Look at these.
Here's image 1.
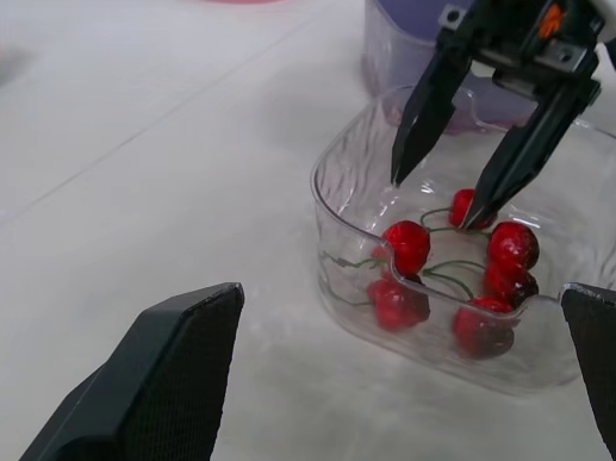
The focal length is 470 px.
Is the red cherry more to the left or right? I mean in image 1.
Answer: right
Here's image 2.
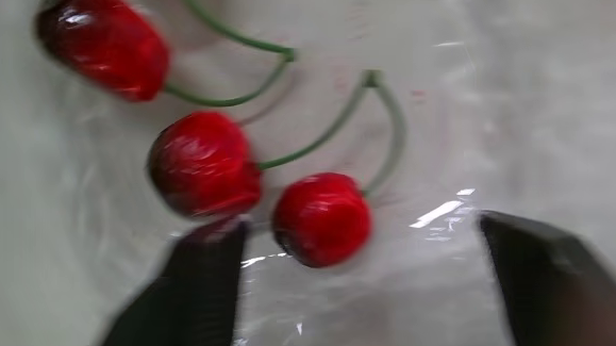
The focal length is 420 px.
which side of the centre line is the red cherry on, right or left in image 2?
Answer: left
